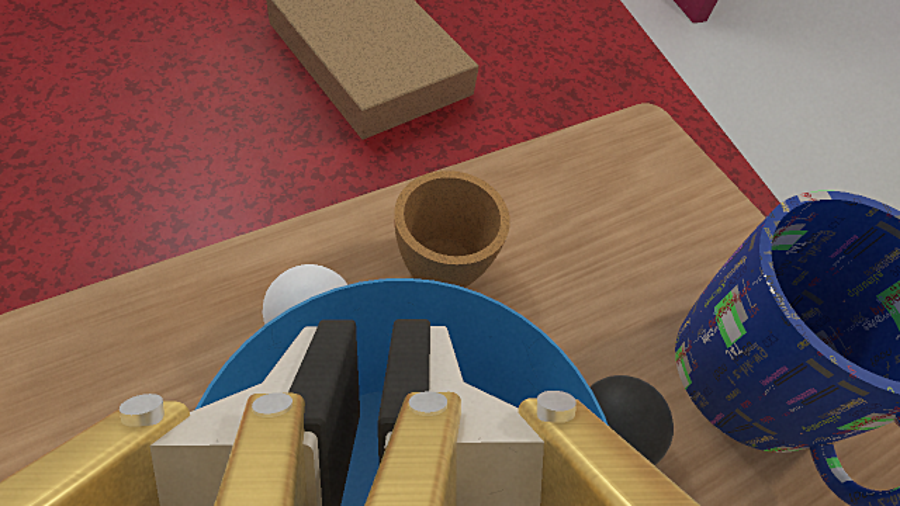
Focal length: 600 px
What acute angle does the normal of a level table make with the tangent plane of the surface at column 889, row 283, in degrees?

About 1°.

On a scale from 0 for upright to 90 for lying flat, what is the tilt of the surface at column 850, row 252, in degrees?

About 1°.

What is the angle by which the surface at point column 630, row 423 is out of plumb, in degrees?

About 67°.

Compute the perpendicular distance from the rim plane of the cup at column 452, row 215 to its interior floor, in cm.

About 4 centimeters.

